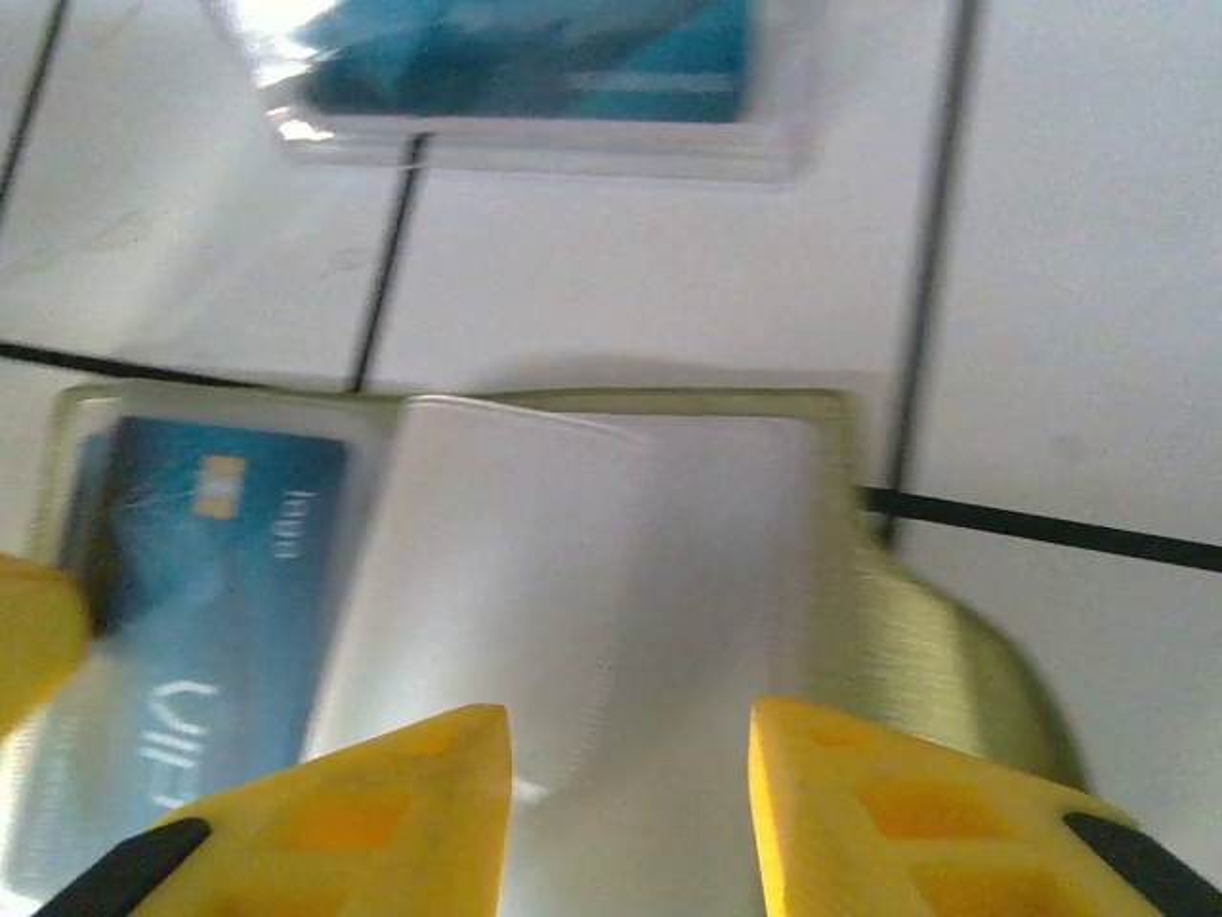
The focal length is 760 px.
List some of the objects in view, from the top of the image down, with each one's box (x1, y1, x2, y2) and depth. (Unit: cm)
- blue bank card: [286, 0, 750, 122]; 12.8 cm
- blue bank card: [6, 416, 348, 898]; 13.1 cm

